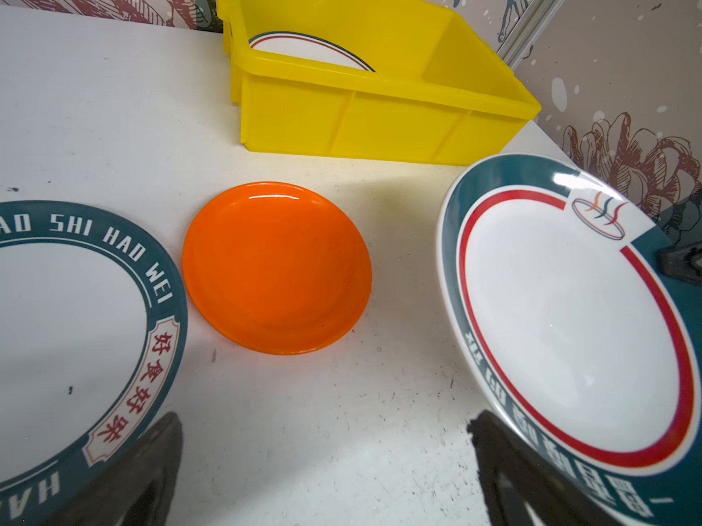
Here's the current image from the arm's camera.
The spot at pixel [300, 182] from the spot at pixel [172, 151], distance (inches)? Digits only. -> 5.0
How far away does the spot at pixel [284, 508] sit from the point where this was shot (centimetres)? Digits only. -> 17.1
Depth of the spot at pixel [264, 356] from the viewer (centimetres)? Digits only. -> 20.9
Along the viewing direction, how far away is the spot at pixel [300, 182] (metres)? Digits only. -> 0.309
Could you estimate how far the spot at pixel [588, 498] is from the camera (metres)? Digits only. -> 0.068
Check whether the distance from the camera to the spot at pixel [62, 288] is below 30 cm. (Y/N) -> Y
